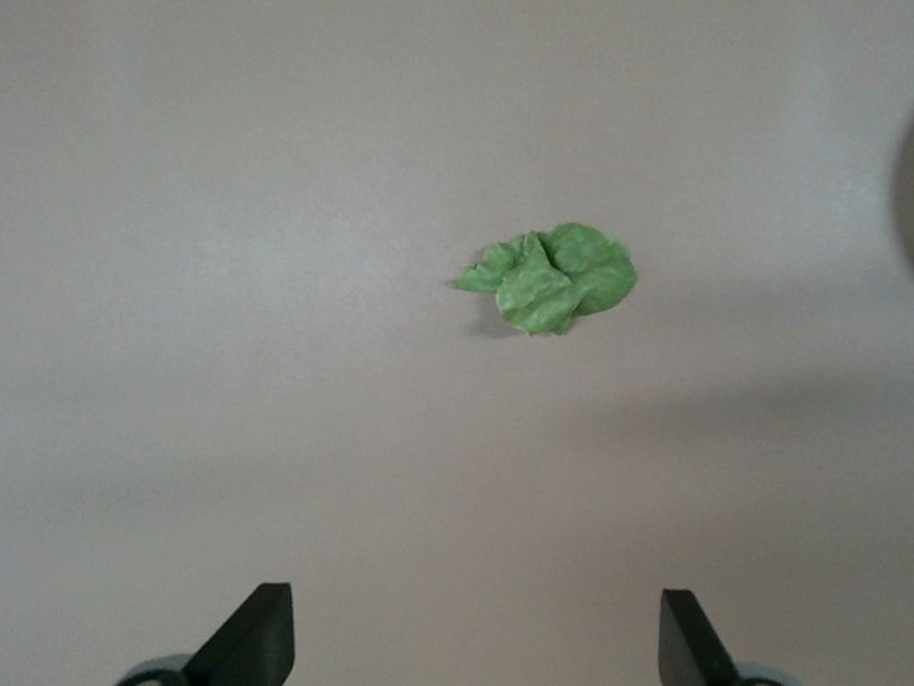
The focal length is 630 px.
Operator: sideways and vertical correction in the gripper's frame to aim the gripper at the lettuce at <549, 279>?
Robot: 3.3 cm right, then 11.2 cm up
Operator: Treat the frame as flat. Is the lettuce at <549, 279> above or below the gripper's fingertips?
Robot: above
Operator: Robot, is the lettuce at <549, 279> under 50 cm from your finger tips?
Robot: yep
